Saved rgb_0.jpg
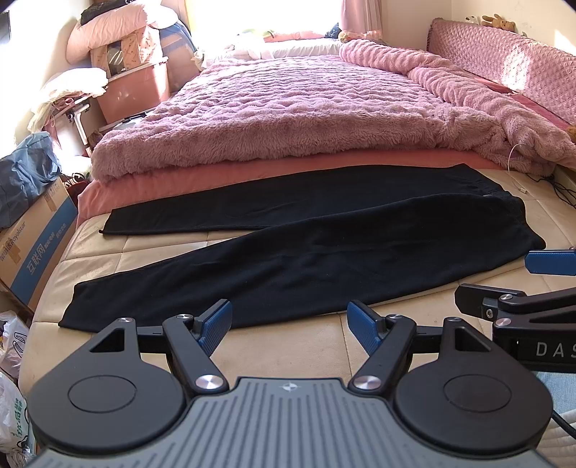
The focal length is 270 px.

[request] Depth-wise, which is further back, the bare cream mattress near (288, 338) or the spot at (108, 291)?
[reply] spot at (108, 291)
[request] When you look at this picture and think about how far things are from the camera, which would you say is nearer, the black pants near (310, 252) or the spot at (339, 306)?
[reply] spot at (339, 306)
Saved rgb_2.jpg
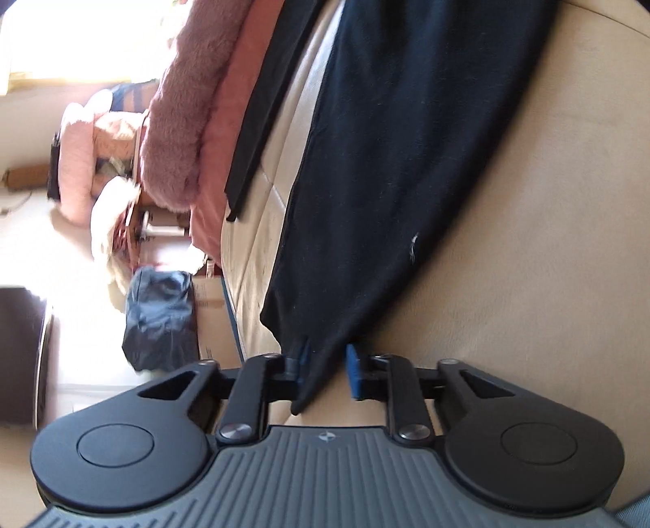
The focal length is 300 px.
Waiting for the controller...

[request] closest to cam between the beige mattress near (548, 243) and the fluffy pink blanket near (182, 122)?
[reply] beige mattress
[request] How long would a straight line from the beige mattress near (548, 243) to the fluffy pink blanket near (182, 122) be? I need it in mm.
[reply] 502
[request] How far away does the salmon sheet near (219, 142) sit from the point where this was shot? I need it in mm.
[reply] 426
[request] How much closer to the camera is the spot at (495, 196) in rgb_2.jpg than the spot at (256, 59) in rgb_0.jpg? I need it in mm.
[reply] 1720
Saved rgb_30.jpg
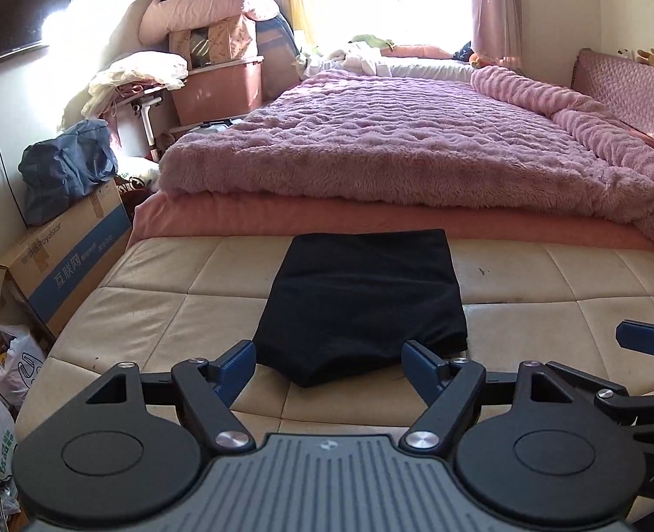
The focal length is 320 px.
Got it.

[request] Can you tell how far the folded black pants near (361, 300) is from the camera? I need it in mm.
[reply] 387
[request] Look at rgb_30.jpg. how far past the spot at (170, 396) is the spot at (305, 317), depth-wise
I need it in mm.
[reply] 284
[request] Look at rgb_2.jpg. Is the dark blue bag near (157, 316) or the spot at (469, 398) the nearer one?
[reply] spot at (469, 398)
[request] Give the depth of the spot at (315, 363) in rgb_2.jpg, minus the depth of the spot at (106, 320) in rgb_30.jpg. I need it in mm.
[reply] -237
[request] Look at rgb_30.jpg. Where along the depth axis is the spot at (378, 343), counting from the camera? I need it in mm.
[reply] 334
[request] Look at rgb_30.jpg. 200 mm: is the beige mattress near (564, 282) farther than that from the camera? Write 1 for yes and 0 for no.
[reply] 1
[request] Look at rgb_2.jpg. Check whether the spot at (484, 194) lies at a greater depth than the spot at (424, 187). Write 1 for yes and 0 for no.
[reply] 0
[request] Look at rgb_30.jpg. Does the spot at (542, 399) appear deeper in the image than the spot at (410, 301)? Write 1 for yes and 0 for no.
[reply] 0
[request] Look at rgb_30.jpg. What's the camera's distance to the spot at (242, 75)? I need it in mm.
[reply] 1617
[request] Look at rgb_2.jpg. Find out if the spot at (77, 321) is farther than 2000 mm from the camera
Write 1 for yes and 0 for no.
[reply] 0
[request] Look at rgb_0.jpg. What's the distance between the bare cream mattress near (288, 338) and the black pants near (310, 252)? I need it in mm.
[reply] 147
